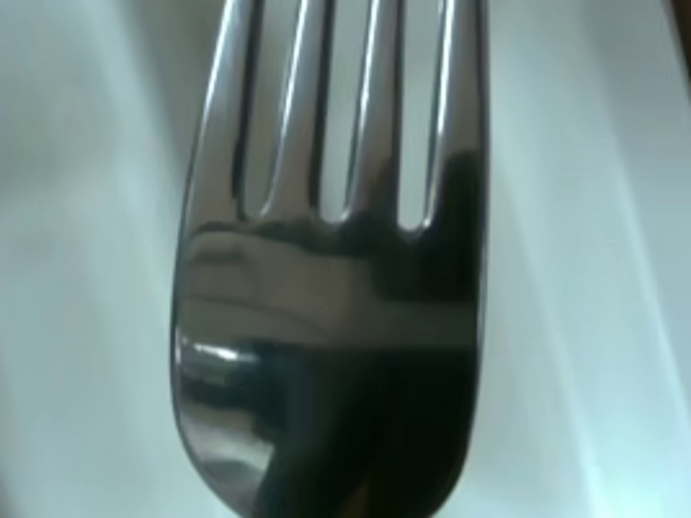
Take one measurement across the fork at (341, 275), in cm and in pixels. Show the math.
Real size ≈ 3.0 cm
Edge pixels: (176, 273), (483, 278)
Size in pixels = sqrt((483 - 176)^2 + (278 - 273)^2) = 307 px
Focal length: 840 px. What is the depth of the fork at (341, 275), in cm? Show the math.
Depth = focal length * real size / size in pixels = 840 * 3.0 / 307 = 8.2 cm
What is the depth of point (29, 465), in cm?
23.1
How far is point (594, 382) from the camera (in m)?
0.237
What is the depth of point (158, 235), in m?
0.226
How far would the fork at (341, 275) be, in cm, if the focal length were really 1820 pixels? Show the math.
Depth = focal length * real size / size in pixels = 1820 * 3.0 / 307 = 17.8 cm
